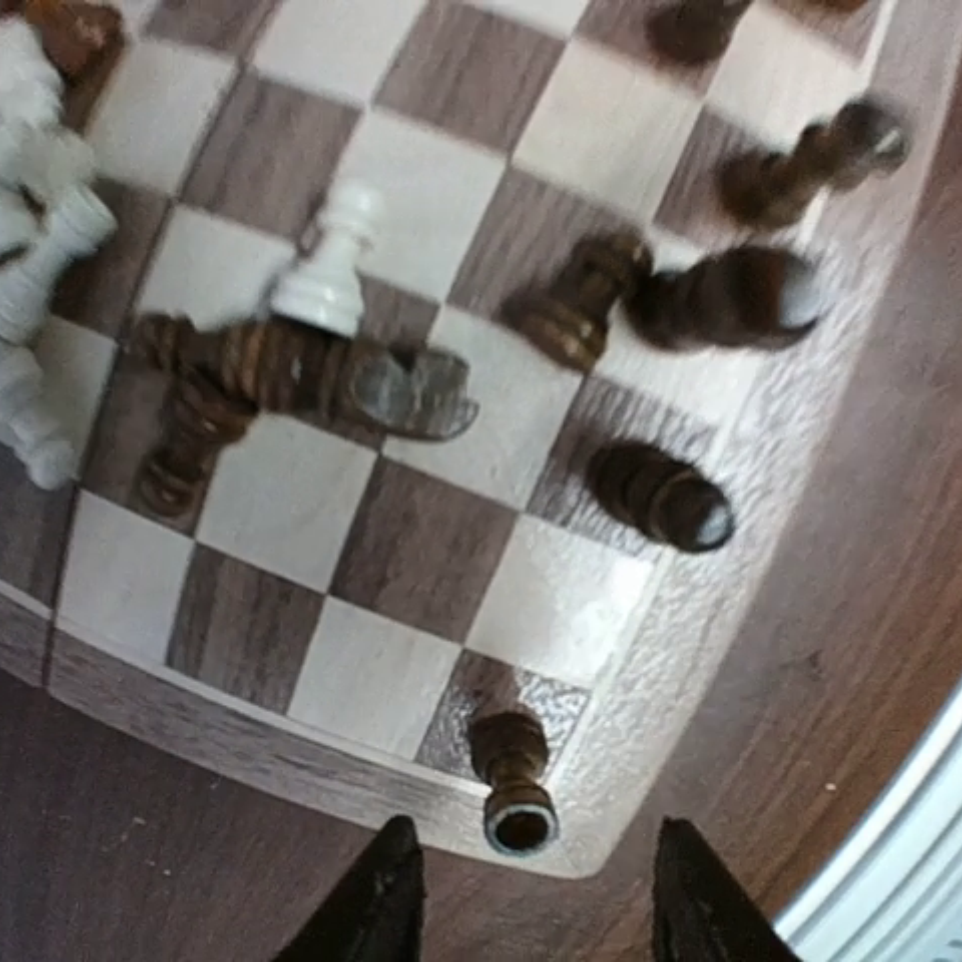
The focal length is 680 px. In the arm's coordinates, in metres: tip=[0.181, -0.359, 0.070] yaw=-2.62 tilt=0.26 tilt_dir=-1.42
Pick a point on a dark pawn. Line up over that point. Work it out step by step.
Dark pawn: pixel (656, 492)
Going straight down, the gripper lands at: (528, 769)
Gap right in the picture ≈ 0.019 m
Gap up in the picture ≈ 0.053 m
Picture right, in the arm's axes = (cos(yaw), sin(yaw)) = (cos(-2.62), sin(-2.62)) = (-0.867, -0.498)
Picture up, in the arm's axes = (-sin(yaw), cos(yaw)) = (0.498, -0.867)
Move = gap right · picture right + gap up · picture up = 0.019 · (-0.867, -0.498) + 0.053 · (0.498, -0.867) = (0.010, -0.055) m
Target = tip + move = (0.181, -0.359) + (0.010, -0.055) = (0.191, -0.414) m
Distance to move = √(0.010² + (-0.055)²) = 0.056 m
Lined up before moving (within 0.02 m)? 0.056 ≥ 0.02, so no
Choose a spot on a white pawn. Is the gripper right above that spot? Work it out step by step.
White pawn: pixel (317, 291)
Going straight down, the gripper lands at: (528, 769)
Gap right in the picture ≈ -0.035 m
Gap up in the picture ≈ 0.084 m
Picture right, in the arm's axes = (cos(yaw), sin(yaw)) = (cos(-2.62), sin(-2.62)) = (-0.867, -0.498)
Picture up, in the arm's axes = (-sin(yaw), cos(yaw)) = (0.498, -0.867)
Move = gap right · picture right + gap up · picture up = -0.035 · (-0.867, -0.498) + 0.084 · (0.498, -0.867) = (0.072, -0.055) m
Target = tip + move = (0.181, -0.359) + (0.072, -0.055) = (0.253, -0.414) m
Distance to move = √(0.072² + (-0.055)²) = 0.091 m
Lined up (within 0.02 m)? 0.091 ≥ 0.02, so no
